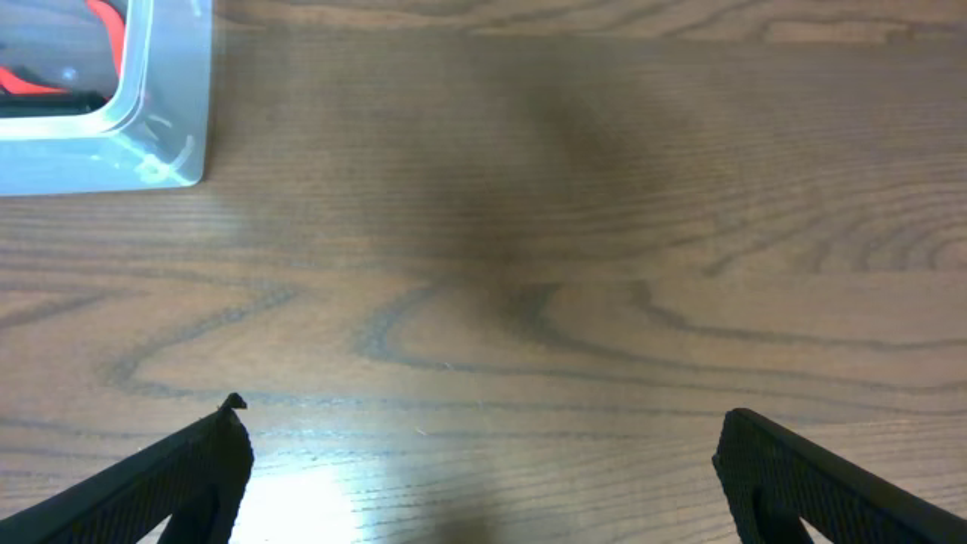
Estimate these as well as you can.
* **the pliers lateral offset from the fingertips:** Left 271 millimetres.
* **the pliers depth along approach from the gripper tips:** 233 millimetres.
* **the pliers vertical offset from gripper line, end-effector frame:** Up 43 millimetres.
